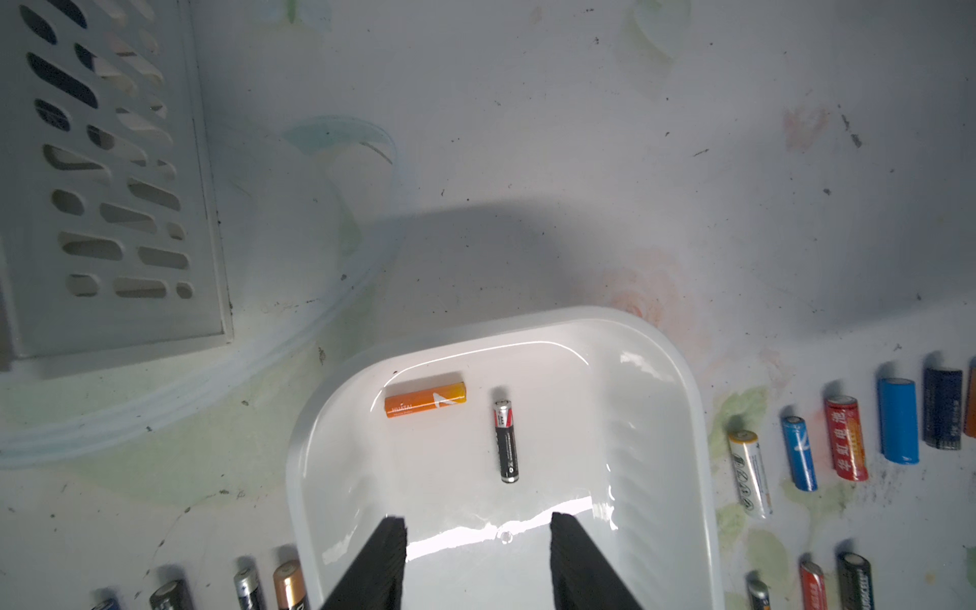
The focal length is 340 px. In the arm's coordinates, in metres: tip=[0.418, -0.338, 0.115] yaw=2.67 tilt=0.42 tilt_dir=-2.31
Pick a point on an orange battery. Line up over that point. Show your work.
Orange battery: at (449, 395)
Going straight down, the gripper lands at: (459, 408)
Error right in the picture ~ -0.006 m
Error up in the picture ~ 0.009 m
Picture right, in the arm's axes = (cos(yaw), sin(yaw)) = (cos(2.67), sin(2.67)) = (-0.891, 0.454)
Picture up, in the arm's axes = (-sin(yaw), cos(yaw)) = (-0.454, -0.891)
Move = error right * picture right + error up * picture up = -0.006 * (-0.891, 0.454) + 0.009 * (-0.454, -0.891) = (0.001, -0.011) m
Target = tip + move = (0.418, -0.338) + (0.001, -0.011) = (0.419, -0.349) m
Length of the move = sqrt(0.001**2 + (-0.011)**2) = 0.011 m
Already lined up (within 0.02 m)? 0.011 < 0.02, so yes
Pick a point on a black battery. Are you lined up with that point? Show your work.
Black battery: at (852, 564)
Going straight down, the gripper lands at: (459, 408)
Error right in the picture ~ 0.252 m
Error up in the picture ~ -0.103 m
Picture right, in the arm's axes = (cos(yaw), sin(yaw)) = (cos(2.67), sin(2.67)) = (-0.891, 0.454)
Picture up, in the arm's axes = (-sin(yaw), cos(yaw)) = (-0.454, -0.891)
Move = error right * picture right + error up * picture up = 0.252 * (-0.891, 0.454) + (-0.103) * (-0.454, -0.891) = (-0.178, 0.206) m
Target = tip + move = (0.418, -0.338) + (-0.178, 0.206) = (0.240, -0.132) m
Length of the move = sqrt((-0.178)**2 + 0.206**2) = 0.272 m
Lined up (within 0.02 m)? 0.272 >= 0.02, so no
